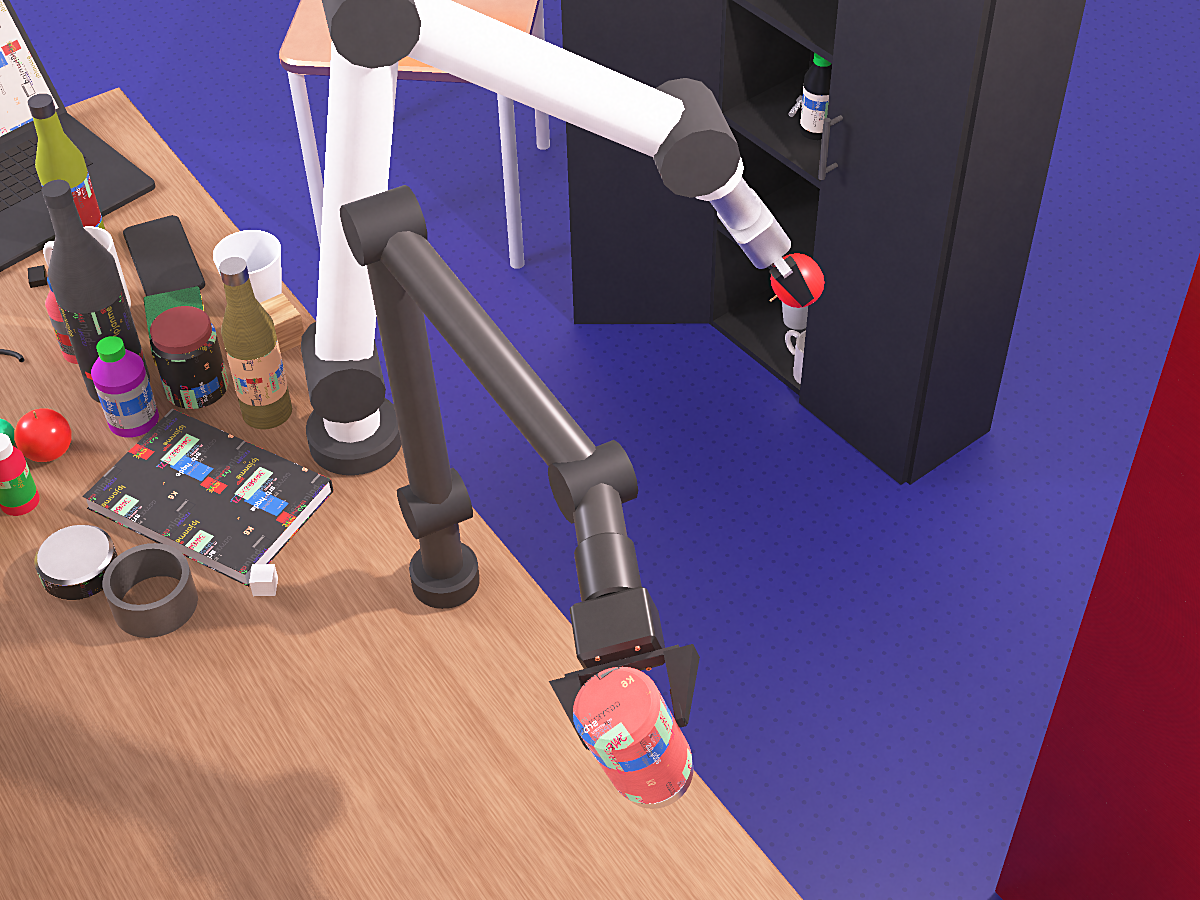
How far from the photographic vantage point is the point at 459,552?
178.5cm

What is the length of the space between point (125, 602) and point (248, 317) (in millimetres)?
342

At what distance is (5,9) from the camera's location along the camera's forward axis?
2.345 meters

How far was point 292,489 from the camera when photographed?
1.904m

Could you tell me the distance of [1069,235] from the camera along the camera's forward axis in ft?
10.920

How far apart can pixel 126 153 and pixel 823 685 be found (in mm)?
1307

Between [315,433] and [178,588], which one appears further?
[315,433]

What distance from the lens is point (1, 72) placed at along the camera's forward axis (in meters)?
2.353

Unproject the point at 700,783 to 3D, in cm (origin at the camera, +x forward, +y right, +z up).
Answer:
(166.1, 9.9, -33.0)

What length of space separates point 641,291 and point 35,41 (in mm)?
1686

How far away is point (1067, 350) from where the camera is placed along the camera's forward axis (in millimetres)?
3109

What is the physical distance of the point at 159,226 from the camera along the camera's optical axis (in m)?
2.243

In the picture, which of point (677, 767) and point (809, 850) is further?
point (809, 850)

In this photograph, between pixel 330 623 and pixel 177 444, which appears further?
pixel 177 444

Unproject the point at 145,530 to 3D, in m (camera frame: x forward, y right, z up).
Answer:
(1.881, -0.509, -0.090)

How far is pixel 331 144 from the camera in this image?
165.4 centimetres

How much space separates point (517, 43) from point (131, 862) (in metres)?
0.868
